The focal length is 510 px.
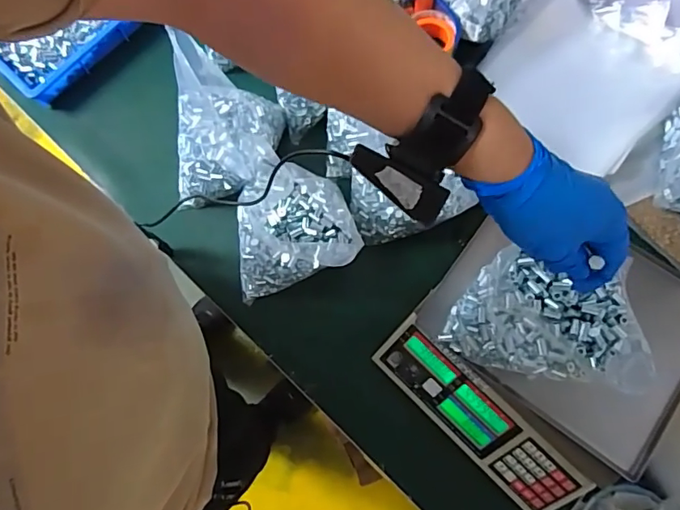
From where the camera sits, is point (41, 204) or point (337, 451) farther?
point (337, 451)

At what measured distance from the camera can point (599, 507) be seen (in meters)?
1.065

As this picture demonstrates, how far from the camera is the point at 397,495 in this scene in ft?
4.253

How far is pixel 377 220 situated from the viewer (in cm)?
66.6

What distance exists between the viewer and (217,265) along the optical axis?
28.08 inches

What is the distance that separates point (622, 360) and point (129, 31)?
0.811m

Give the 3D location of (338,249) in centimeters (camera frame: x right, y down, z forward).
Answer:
(-0.2, -0.7, 64.0)

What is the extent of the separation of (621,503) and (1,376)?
3.982ft

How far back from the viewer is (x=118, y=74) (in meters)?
0.797

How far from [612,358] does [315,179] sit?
39.4 centimetres

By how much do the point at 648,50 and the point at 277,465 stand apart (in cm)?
117.9

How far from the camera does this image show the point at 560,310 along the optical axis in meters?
0.494

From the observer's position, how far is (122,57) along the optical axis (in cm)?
80.0

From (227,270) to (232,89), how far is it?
0.248 meters

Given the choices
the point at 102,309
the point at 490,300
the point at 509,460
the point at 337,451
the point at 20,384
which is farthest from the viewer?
the point at 337,451

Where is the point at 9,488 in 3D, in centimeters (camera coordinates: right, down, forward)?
(-14.3, 10.1, 21.9)

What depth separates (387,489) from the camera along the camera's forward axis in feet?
4.298

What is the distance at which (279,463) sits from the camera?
130.1 cm

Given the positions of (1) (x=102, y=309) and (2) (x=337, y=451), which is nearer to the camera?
(1) (x=102, y=309)

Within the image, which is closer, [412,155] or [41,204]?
[41,204]

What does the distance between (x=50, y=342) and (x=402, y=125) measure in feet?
0.776

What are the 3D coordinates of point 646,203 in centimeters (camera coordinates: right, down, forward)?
(42.8, -7.2, 70.7)

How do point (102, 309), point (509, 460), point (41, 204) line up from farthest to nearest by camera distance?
1. point (509, 460)
2. point (102, 309)
3. point (41, 204)
